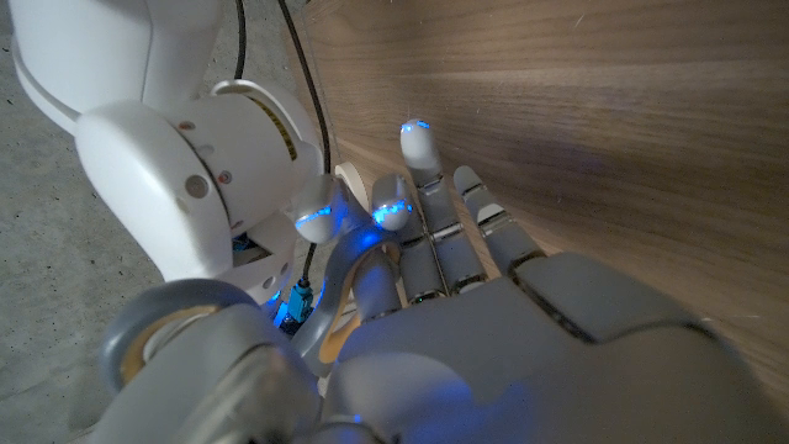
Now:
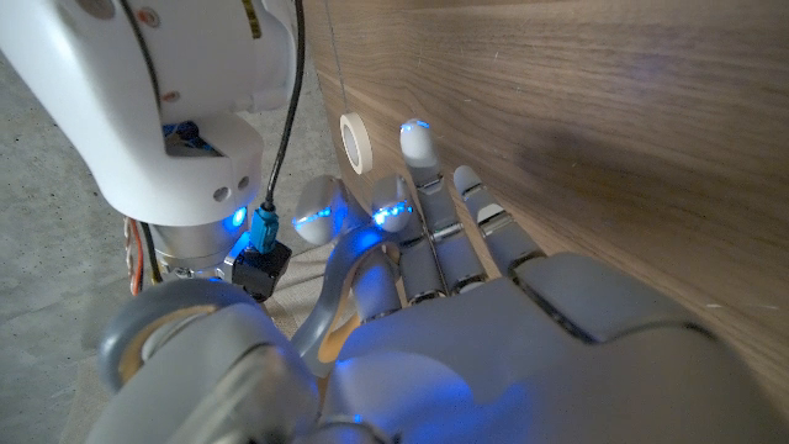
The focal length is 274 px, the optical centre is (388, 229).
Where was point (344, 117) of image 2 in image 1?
[338, 167]
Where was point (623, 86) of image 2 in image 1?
[590, 134]
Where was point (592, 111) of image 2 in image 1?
[567, 154]
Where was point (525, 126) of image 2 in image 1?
[511, 168]
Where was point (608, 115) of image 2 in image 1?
[581, 157]
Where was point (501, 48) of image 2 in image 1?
[481, 105]
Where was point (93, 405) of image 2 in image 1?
out of view
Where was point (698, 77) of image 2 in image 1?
[649, 125]
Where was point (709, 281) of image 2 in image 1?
[695, 296]
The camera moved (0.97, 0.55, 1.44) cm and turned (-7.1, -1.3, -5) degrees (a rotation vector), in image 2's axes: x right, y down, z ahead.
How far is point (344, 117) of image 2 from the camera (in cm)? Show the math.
Same point in image 1: (338, 167)
Lens distortion: small, but non-square pixels can throw off triangulation
Estimated depth ≈ 54.0 cm
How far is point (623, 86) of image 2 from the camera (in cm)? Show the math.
Same point in image 1: (590, 134)
Lens distortion: small, but non-square pixels can throw off triangulation
Estimated depth ≈ 13.9 cm
